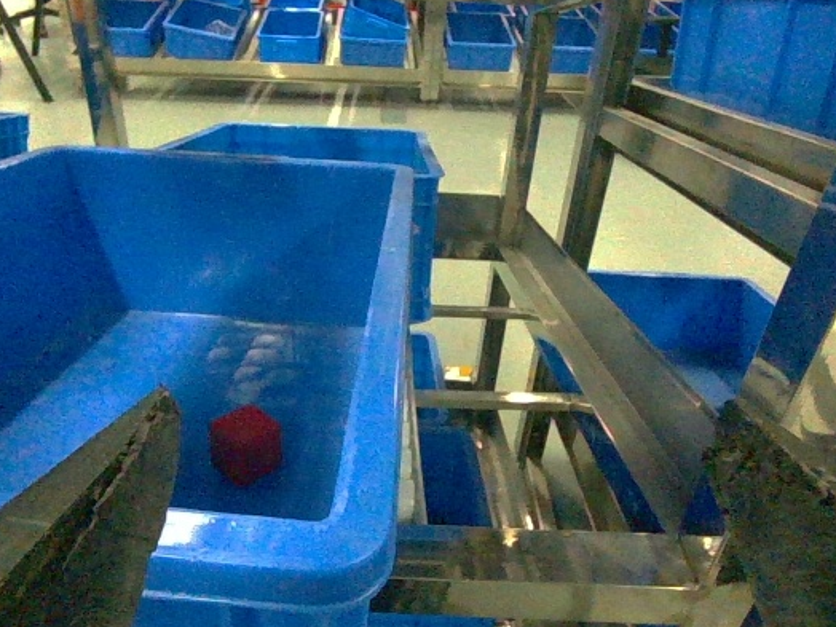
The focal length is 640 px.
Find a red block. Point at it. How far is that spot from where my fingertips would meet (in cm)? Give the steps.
Where the fingertips would meet: pixel (444, 415), depth ≈ 10.1 cm
Red block: pixel (248, 433), depth ≈ 42.4 cm
Ahead = object depth - fingertip depth = 42.4 - 10.1 = 32.3 cm
Right of the fingertips ≈ -10.2 cm
Down from the fingertips ≈ 8.5 cm
Total distance = √(ahead² + right² + down²) = √(32.3² + (-10.2)² + 8.5²) = 34.9 cm
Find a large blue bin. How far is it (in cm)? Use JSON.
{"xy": [216, 305], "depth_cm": 65.3}
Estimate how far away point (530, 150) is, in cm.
99.9
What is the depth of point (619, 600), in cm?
38.8
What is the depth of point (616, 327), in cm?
65.5
